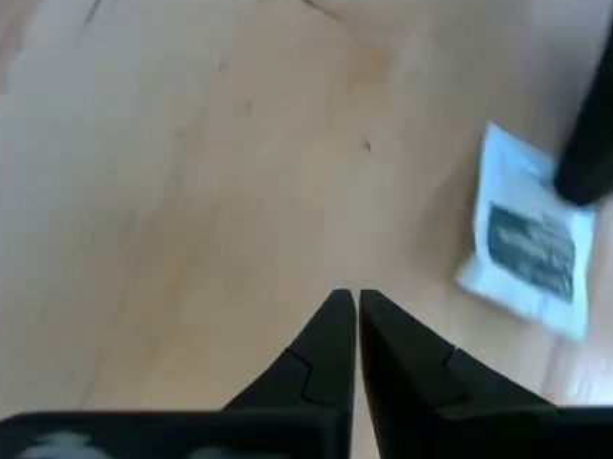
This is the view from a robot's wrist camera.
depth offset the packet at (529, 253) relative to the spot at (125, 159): 2.9 centimeters
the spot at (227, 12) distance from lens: 12.6 centimeters
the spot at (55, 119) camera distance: 11.4 centimeters
